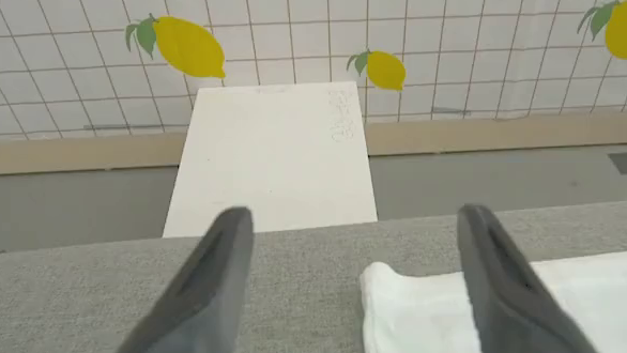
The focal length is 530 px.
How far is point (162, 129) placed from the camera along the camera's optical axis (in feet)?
2.598

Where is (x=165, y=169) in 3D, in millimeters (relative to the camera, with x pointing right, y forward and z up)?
(-235, 841, 12)

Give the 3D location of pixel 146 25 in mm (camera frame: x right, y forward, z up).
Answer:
(-213, 678, 193)

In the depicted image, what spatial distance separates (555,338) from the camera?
0.087 m

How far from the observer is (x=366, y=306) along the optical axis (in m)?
0.211

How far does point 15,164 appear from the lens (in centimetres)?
82.9

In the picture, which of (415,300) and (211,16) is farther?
(211,16)

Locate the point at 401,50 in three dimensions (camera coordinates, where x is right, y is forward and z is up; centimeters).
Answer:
(11.8, 71.0, 17.0)

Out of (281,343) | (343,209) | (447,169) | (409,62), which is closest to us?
(281,343)

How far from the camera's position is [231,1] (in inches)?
25.94

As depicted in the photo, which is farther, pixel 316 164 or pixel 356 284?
pixel 316 164

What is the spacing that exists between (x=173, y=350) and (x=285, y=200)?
49.8 centimetres

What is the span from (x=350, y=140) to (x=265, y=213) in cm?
15.2

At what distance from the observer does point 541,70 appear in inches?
28.96

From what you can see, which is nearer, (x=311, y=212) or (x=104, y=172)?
(x=311, y=212)

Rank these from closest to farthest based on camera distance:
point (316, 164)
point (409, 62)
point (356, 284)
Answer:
1. point (356, 284)
2. point (316, 164)
3. point (409, 62)

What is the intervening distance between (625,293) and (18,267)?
27.0 cm

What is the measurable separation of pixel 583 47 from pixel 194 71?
1.750 ft

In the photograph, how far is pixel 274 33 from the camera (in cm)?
69.1

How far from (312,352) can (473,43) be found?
1.983ft

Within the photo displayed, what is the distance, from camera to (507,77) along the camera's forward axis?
74.2cm

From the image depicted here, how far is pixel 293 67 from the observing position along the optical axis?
0.725m

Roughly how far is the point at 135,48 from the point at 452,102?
1.457ft
